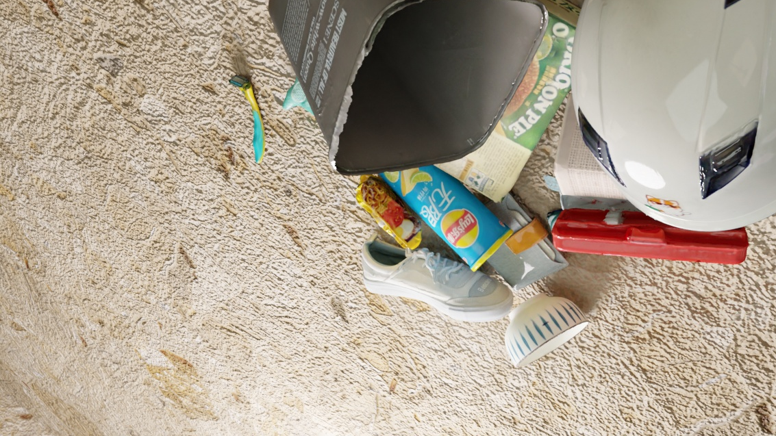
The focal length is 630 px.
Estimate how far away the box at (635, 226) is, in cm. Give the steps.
Edges: (549, 221), (748, 237)
True span across the view ≈ 21.7 cm
Apparent span = √((748 - 549)² + (237 - 221)²) = 200 px
Depth = focal length · true span / apparent span = 630 · 21.7 / 200 = 68.4 cm
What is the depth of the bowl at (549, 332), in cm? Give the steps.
Edges: (506, 350), (579, 308)
True span across the view ≈ 11.4 cm
Apparent span = √((579 - 506)² + (350 - 308)²) = 84 px
Depth = focal length · true span / apparent span = 630 · 11.4 / 84 = 85.5 cm
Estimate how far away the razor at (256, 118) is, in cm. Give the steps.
Edges: (234, 75), (261, 160)
True span across the view ≈ 12.9 cm
Apparent span = √((261 - 234)² + (160 - 75)²) = 89 px
Depth = focal length · true span / apparent span = 630 · 12.9 / 89 = 91.3 cm
